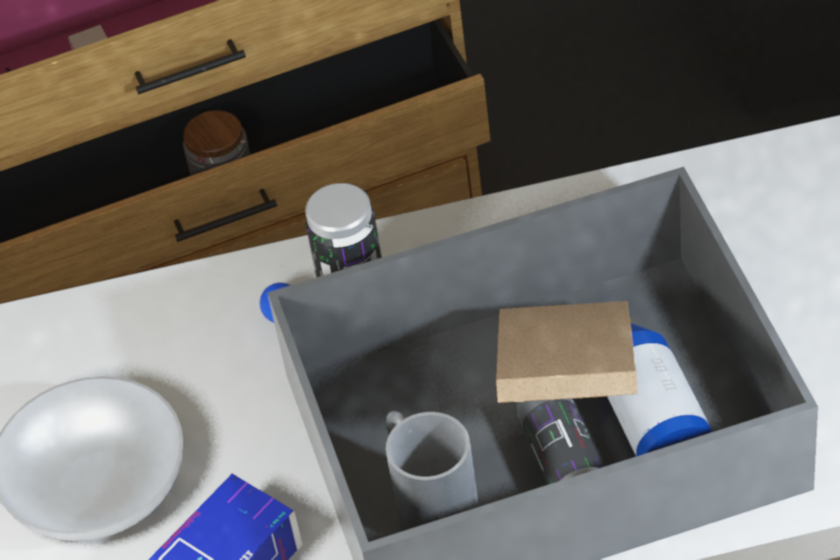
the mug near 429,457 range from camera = 2.02 meters
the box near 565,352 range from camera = 1.96 meters
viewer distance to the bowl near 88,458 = 2.11 meters
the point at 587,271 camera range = 2.17 meters
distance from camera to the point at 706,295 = 2.14 meters
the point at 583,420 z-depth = 2.08 meters
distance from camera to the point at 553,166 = 3.60 meters
